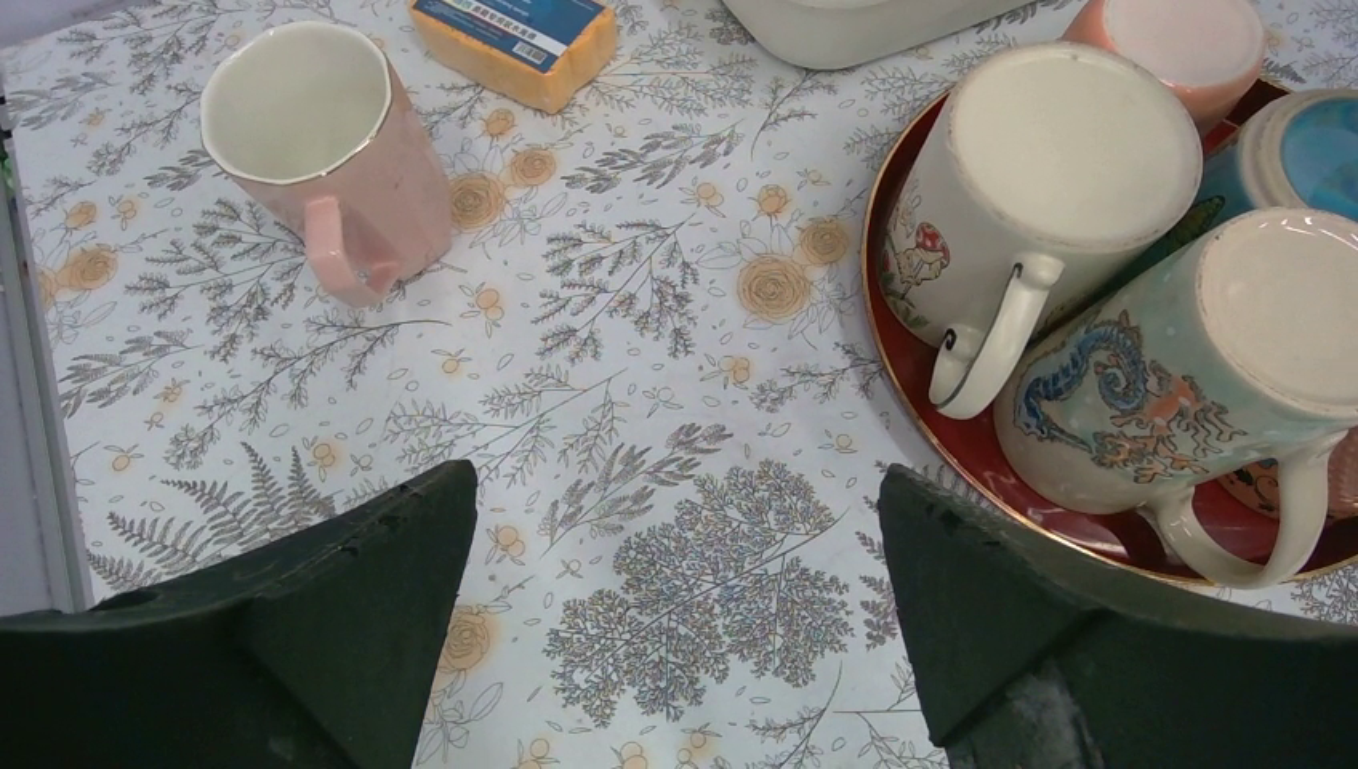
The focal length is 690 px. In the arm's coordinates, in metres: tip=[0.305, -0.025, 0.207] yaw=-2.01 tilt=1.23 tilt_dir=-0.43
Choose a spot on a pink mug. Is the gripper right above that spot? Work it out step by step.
Pink mug: pixel (1190, 39)
Going straight down, the gripper lands at: (690, 571)
Error right in the picture ≈ 0.231 m
Error up in the picture ≈ 0.226 m
Picture right, in the arm's axes = (cos(yaw), sin(yaw)) = (cos(-2.01), sin(-2.01)) = (-0.425, -0.905)
Picture up, in the arm's axes = (-sin(yaw), cos(yaw)) = (0.905, -0.425)
Move = error right × picture right + error up × picture up = 0.231 × (-0.425, -0.905) + 0.226 × (0.905, -0.425) = (0.106, -0.305) m
Target = tip + move = (0.305, -0.025) + (0.106, -0.305) = (0.411, -0.330) m
Distance to move = √(0.106² + (-0.305)²) = 0.323 m
Lined up (within 0.02 m)? 0.323 ≥ 0.02, so no
